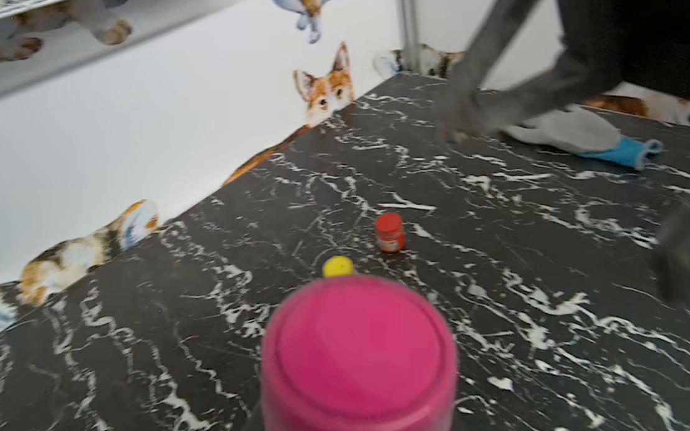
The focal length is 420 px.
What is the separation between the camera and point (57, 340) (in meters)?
0.519

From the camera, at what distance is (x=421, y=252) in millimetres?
512

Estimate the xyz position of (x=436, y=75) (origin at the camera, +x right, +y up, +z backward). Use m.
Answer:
(0.217, 0.312, -0.955)

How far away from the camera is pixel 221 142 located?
28.60 inches

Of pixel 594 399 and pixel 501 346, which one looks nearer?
pixel 594 399

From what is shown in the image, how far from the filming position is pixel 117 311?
53.4cm

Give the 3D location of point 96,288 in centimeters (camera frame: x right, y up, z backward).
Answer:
(-33.0, -8.8, -57.5)

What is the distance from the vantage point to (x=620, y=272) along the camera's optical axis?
43.8 centimetres

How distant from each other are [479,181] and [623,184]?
18.0 centimetres

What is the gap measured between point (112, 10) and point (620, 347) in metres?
0.704

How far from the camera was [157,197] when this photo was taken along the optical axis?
68.1 cm

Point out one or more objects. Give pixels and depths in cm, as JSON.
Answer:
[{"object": "pink paint jar", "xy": [356, 410], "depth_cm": 6.2}, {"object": "lid", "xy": [356, 327], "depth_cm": 7.1}]

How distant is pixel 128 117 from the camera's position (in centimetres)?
61.4

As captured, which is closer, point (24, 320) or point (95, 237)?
point (24, 320)

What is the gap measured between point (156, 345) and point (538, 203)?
487mm

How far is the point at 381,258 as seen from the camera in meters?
0.518

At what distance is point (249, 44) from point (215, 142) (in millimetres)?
168

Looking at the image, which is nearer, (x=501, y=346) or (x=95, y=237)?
(x=501, y=346)
